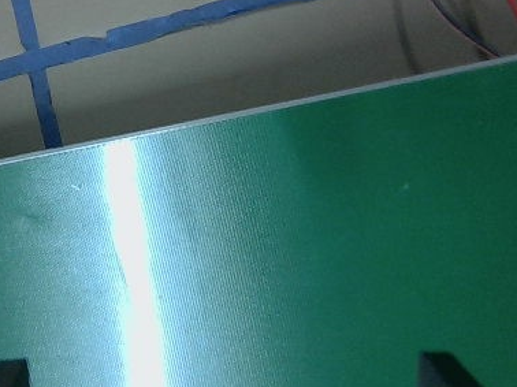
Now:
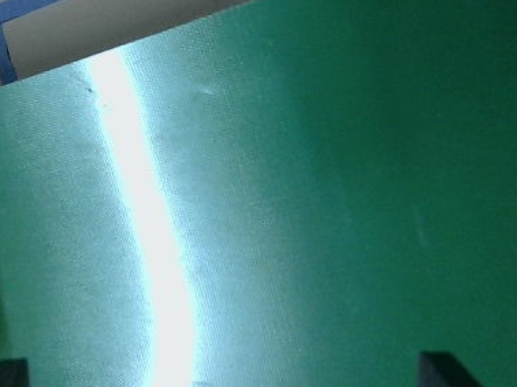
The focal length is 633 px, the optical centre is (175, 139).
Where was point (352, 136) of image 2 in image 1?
[444, 234]
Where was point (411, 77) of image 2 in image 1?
[510, 183]
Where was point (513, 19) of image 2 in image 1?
out of view
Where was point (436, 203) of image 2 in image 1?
out of view
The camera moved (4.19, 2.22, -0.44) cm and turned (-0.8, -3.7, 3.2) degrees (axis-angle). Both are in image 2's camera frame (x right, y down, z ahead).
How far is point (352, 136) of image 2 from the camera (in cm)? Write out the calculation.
In image 1: (444, 234)
Lens distortion: small
Corrected for the turn = (444, 234) rotated by (0.8, 3.7, -3.2) degrees = (498, 211)
Disparity in x = 498 - 352 = 146 px
Pixels from centre = 498 - 175 = 323 px
Depth = (focal length · move right - pixels from centre · move ahead) / disparity = (633 · 4.19 - 323 · (-0.44)) / 146 = (2652.27 - (-142.12)) / 146 = 2794.39 / 146 = 19.1 cm
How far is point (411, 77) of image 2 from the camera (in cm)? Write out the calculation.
In image 1: (510, 183)
Lens distortion: small
Corrected for the turn = (510, 183) rotated by (0.8, 3.7, -3.2) degrees = (566, 155)
Disparity in x = 566 - 411 = 155 px
Pixels from centre = 566 - 175 = 391 px
Depth = (focal length · move right - pixels from centre · move ahead) / disparity = (633 · 4.19 - 391 · (-0.44)) / 155 = (2652.27 - (-172.04)) / 155 = 2824.31 / 155 = 18.2 cm
